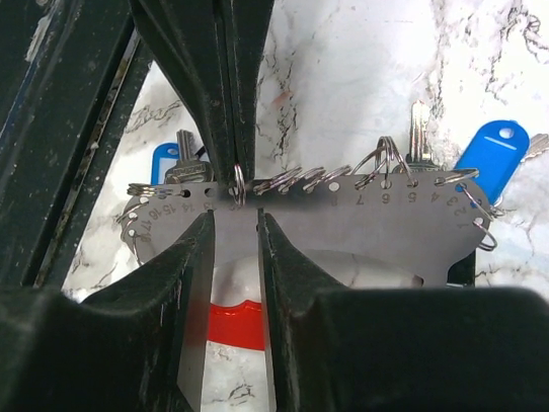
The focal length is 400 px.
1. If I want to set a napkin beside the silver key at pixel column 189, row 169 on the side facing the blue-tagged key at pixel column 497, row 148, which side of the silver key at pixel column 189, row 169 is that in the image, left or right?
Right
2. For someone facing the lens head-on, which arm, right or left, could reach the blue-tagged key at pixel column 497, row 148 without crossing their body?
Left
